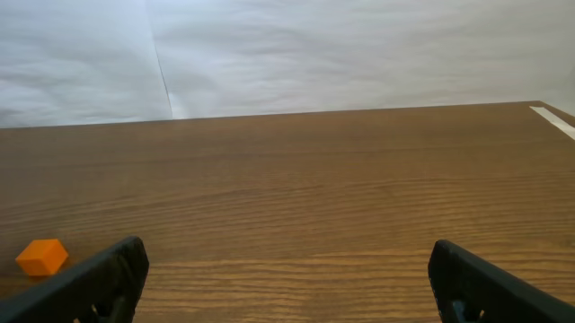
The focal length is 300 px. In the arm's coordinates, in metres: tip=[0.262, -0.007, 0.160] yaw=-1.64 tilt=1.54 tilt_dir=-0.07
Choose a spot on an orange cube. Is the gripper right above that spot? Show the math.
Orange cube: pixel (41, 257)
Going straight down, the gripper lands: below the picture
Offset right in the picture: about -0.259 m
Offset up in the picture: about 0.135 m
Picture right, in the arm's axes = (cos(yaw), sin(yaw)) = (cos(-1.64), sin(-1.64)) = (-0.069, -0.998)
Picture up, in the arm's axes = (-sin(yaw), cos(yaw)) = (0.998, -0.069)
Move = offset right * picture right + offset up * picture up = -0.259 * (-0.069, -0.998) + 0.135 * (0.998, -0.069) = (0.153, 0.249) m
Target = tip + move = (0.262, -0.007) + (0.153, 0.249) = (0.415, 0.242) m
Distance to move = sqrt(0.153^2 + 0.249^2) = 0.292 m
Lined up (within 0.02 m)? 0.292 >= 0.02, so no
